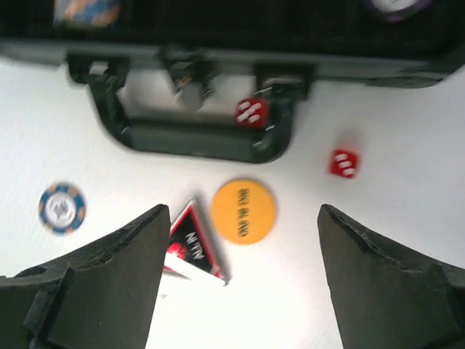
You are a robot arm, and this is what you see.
Prompt: Horizontal alignment with the blue-and-white chip @ 62,201 requires moving which way, left or right?
[A] right
[B] left
Response: B

Prompt: How much do the fingers need to go left or right to get in line with the red die @ 252,108? (in cm)
Response: 0.5 centimeters right

Prompt: Tell me the distance from the viewpoint to the blue-and-white chip @ 62,201.
[A] 79.1 centimeters
[B] 25.3 centimeters
[C] 44.7 centimeters
[D] 14.3 centimeters
Response: B

Prompt: Sideways distance, fingertips to the yellow disc? (in cm)
Response: 0.1 centimeters left

Prompt: Give me the depth of the yellow disc.
[A] 14.1 centimeters
[B] 22.9 centimeters
Response: B

Prompt: How far does the TCP still need to travel forward to reach the level of the red die @ 252,108?
[A] 1.0 centimeters
[B] 4.2 centimeters
[C] 8.5 centimeters
[D] 2.1 centimeters
Response: C

